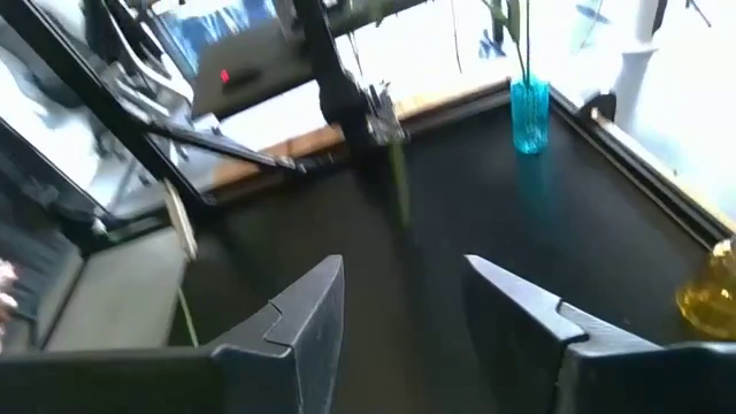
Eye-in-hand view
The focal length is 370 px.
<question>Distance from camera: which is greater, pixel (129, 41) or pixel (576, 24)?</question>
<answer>pixel (576, 24)</answer>
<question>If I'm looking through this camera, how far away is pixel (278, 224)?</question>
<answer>2.3 ft</answer>
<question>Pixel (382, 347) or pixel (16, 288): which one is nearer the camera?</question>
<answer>pixel (382, 347)</answer>
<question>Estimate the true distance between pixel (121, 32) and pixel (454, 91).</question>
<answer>7.4 ft</answer>
